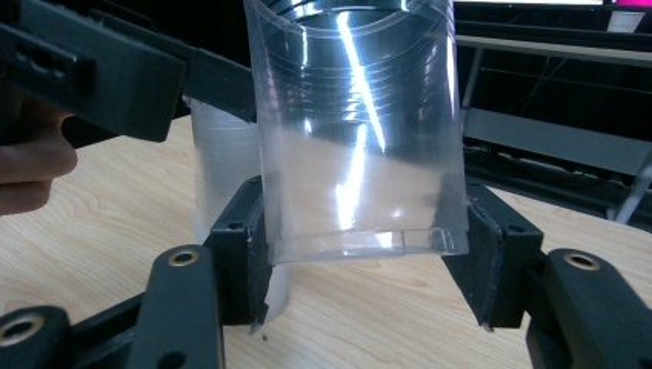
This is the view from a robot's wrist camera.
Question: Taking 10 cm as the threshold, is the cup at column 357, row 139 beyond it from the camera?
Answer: nope

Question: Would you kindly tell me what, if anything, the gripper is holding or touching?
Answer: The gripper is holding a clear plastic cup between its two black jaws.

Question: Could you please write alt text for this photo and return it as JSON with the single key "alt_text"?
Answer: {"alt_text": "A black gripper with a clear plastic cup between its jaws above a light wood-grain tabletop, with part of a hand at the left edge."}

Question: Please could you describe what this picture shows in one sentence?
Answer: The picture shows a close view of a black gripper with a transparent plastic cup between its jaws over a light wood-grain table, with another translucent cup behind it and someone's fingers at the left.

